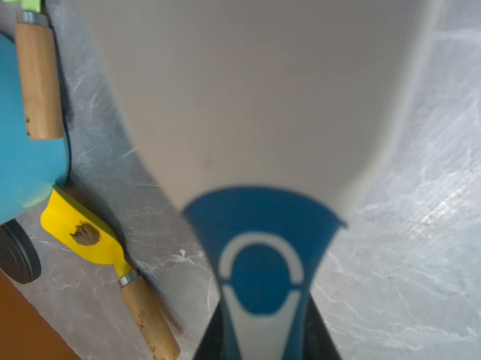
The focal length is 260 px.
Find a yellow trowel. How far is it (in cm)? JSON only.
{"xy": [71, 222], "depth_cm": 25.1}
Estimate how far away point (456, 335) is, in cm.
14.4
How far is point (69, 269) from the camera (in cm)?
33.0
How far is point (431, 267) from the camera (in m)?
0.137
